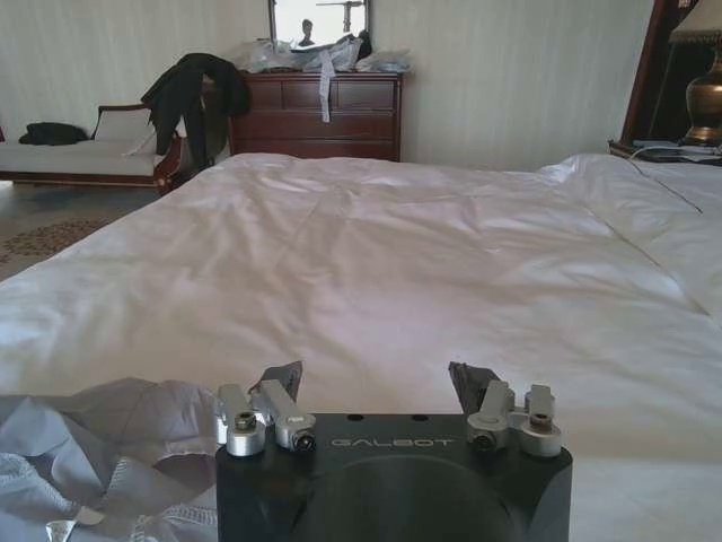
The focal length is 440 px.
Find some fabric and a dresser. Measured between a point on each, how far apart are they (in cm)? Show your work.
Fabric: pixel (372, 271), depth ≈ 69.8 cm
Dresser: pixel (282, 123), depth ≈ 292.7 cm
Gap in the image plane ≈ 111.7 cm
Depth gap = 292.7 - 69.8 = 222.9 cm
Distance = √(gap in the image plane² + depth gap²) = √(111.7² + 222.9²) = 249.3 cm
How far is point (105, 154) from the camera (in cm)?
300.1
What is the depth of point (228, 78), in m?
2.75
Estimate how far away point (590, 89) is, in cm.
305.9
